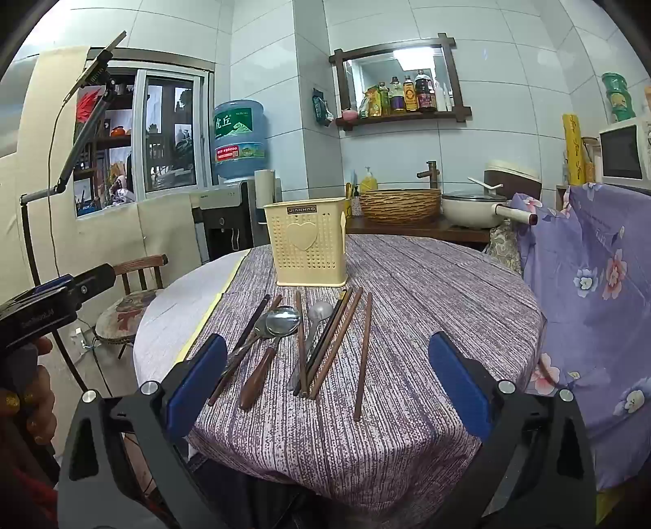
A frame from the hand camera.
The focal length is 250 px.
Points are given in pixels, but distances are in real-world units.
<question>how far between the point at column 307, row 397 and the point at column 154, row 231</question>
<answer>1087 millimetres</answer>
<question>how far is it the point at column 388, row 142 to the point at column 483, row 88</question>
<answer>673 millimetres</answer>
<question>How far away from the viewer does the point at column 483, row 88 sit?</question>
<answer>898 millimetres</answer>
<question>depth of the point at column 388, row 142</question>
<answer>1267 millimetres</answer>
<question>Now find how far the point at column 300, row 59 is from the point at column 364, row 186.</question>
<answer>799 millimetres</answer>
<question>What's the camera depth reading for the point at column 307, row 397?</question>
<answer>203 millimetres</answer>
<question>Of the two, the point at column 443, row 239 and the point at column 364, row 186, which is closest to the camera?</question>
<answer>the point at column 443, row 239</answer>
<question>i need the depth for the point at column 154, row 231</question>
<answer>934 millimetres</answer>
